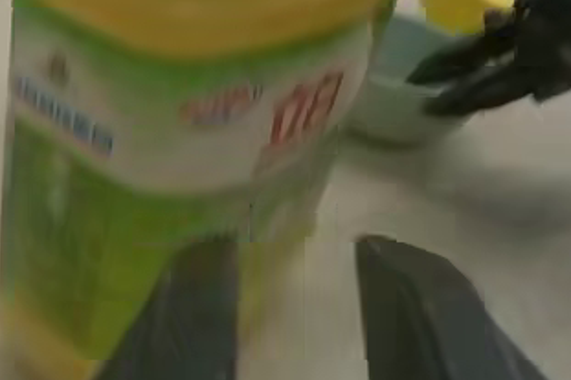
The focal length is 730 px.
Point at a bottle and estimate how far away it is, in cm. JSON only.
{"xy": [149, 57], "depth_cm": 16.3}
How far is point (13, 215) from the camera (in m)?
0.22
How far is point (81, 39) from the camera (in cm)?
16.5
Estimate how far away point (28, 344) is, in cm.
23.9
